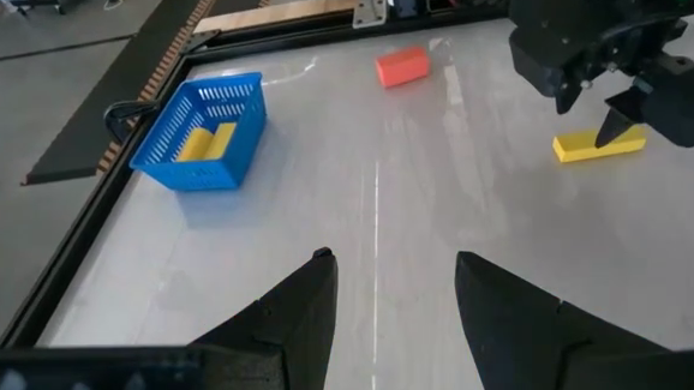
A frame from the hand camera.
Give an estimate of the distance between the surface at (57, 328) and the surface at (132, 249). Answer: My estimate is 9.4 cm.
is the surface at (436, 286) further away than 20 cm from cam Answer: Yes.
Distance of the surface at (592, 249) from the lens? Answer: About 30.6 cm.
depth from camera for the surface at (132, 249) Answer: Roughly 41.7 cm.
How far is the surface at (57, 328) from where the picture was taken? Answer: About 37.4 cm from the camera.
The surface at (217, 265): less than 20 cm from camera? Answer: No.
